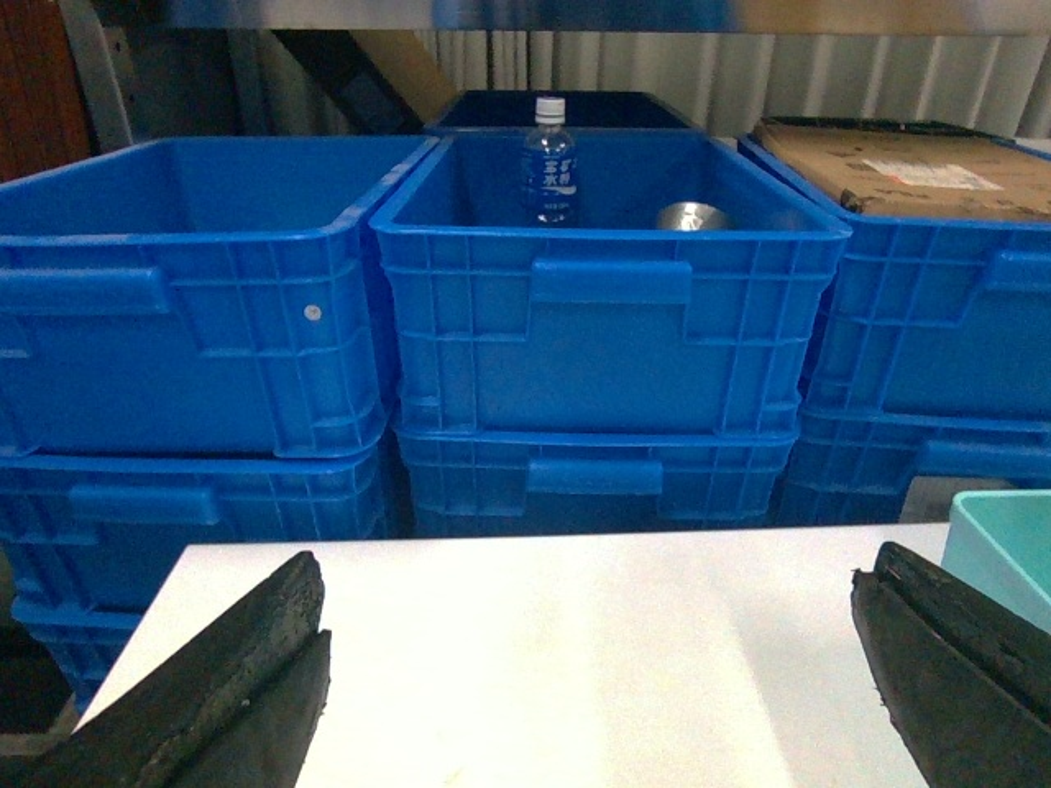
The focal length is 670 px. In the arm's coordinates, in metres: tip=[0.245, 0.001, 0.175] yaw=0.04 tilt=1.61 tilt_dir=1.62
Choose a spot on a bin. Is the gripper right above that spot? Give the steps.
Bin: at (1000, 550)
Going straight down, the gripper lands: below the image
Gap right in the image ~ 0.216 m
Gap up in the image ~ 0.173 m
Image right, in the arm's axes = (cos(yaw), sin(yaw)) = (cos(0.04), sin(0.04)) = (0.999, 0.040)
Image up, in the arm's axes = (-sin(yaw), cos(yaw)) = (-0.040, 0.999)
Move = gap right * image right + gap up * image up = 0.216 * (0.999, 0.040) + 0.173 * (-0.040, 0.999) = (0.209, 0.181) m
Target = tip + move = (0.245, 0.001) + (0.209, 0.181) = (0.454, 0.182) m
Distance to move = sqrt(0.209**2 + 0.181**2) = 0.276 m
Lined up (within 0.02 m)? 0.276 >= 0.02, so no
